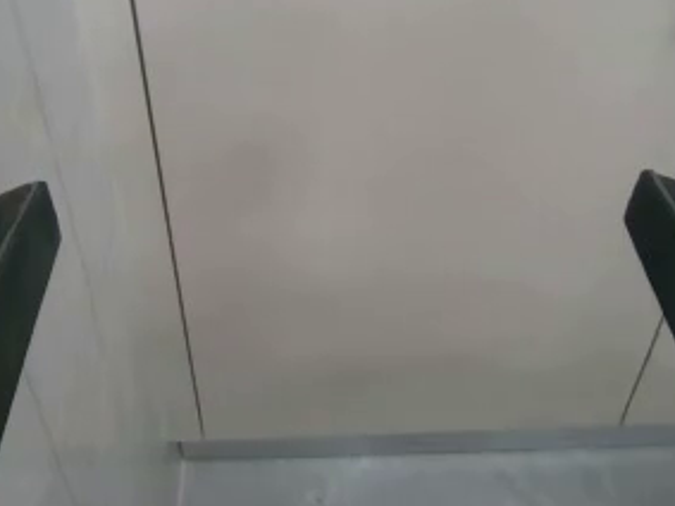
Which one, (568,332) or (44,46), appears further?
(568,332)

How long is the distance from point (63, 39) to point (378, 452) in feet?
1.674

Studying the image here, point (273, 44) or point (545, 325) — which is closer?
point (273, 44)

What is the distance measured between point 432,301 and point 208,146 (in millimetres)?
249

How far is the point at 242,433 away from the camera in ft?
2.613

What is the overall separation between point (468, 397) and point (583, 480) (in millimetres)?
136

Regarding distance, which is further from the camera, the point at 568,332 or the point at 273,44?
the point at 568,332

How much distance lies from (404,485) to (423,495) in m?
0.020

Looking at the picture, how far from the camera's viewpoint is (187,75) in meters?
0.542

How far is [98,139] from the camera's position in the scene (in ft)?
1.791

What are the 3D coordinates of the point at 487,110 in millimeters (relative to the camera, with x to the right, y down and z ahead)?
(110, -105, 581)

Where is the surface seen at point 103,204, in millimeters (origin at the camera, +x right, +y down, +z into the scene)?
(-169, -36, 554)

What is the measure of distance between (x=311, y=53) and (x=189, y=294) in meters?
0.240

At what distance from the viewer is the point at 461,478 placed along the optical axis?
0.776 metres

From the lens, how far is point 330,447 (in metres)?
0.801

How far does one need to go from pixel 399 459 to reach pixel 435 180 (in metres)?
0.316

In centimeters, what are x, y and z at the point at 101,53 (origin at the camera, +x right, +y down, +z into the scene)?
(-16.3, -13.8, 52.5)

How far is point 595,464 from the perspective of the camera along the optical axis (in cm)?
79.9

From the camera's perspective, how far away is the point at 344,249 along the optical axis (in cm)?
64.9

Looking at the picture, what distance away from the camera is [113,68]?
0.532 metres

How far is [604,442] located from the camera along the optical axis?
32.39 inches
